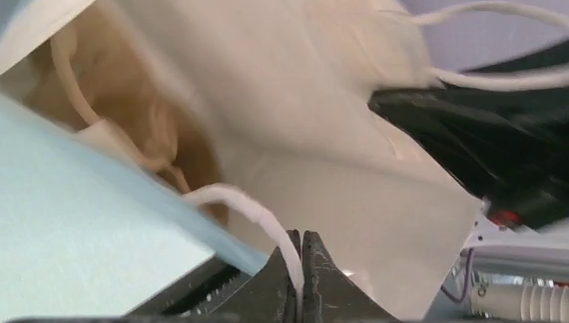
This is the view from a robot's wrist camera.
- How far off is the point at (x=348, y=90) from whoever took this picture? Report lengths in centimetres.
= 23.3
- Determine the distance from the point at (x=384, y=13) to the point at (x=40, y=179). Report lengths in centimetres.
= 29.5
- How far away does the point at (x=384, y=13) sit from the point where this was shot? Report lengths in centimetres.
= 18.5
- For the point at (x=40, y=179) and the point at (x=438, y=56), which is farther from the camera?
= point at (x=438, y=56)
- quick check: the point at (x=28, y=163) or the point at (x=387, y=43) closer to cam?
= point at (x=387, y=43)
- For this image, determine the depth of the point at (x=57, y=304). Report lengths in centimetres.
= 34.7
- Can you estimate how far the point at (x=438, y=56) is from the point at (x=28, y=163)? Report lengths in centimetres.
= 67.6
